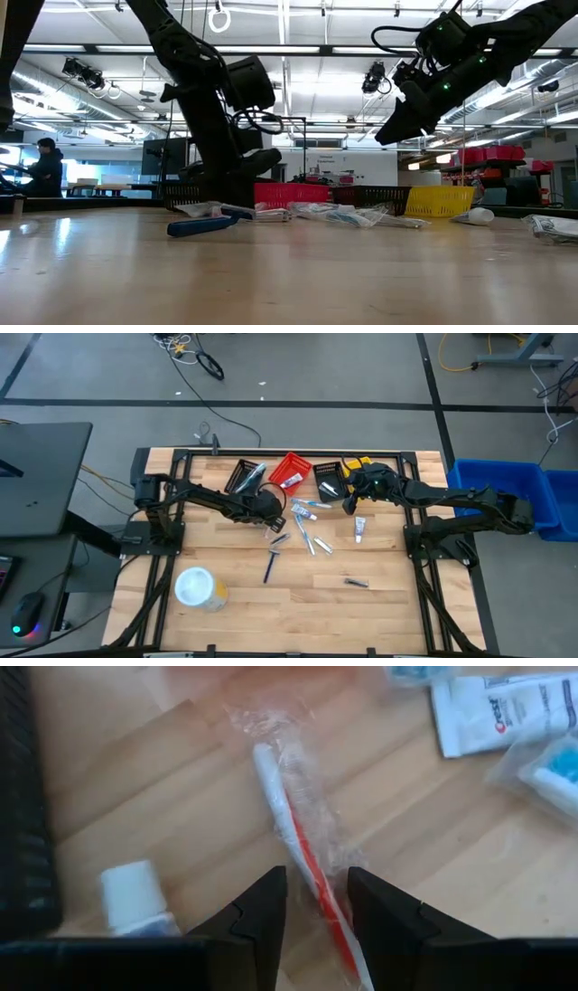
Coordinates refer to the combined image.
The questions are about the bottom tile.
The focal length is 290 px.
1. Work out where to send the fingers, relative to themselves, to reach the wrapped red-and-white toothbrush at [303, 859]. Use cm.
Left: 0.6cm, up: 0.9cm, forward: 0.1cm
